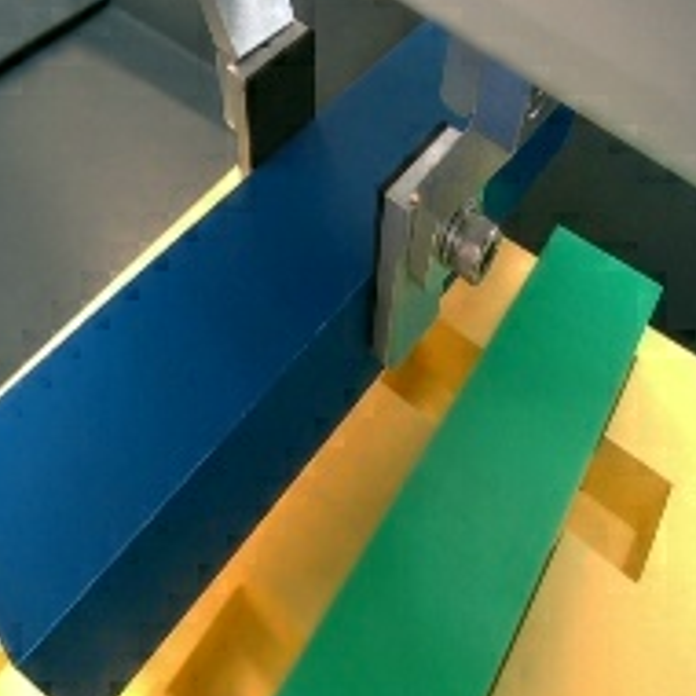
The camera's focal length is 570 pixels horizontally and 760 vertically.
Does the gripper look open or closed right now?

Closed around something

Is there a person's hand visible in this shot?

No, there is no hand in view.

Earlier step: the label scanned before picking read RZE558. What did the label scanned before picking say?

The label read RZE558.

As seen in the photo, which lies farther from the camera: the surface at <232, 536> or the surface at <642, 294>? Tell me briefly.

The surface at <642, 294>, it's more distant.

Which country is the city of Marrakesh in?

Marrakesh is in Morocco.

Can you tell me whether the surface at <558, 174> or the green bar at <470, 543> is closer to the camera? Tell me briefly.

The green bar at <470, 543> is in front.

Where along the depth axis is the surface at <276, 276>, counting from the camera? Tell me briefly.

Its depth is about 122 millimetres.

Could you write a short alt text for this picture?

Metal gripper fingers sit on either side of a blue bar, near a green bar and a yellow surface with cut-out recesses.

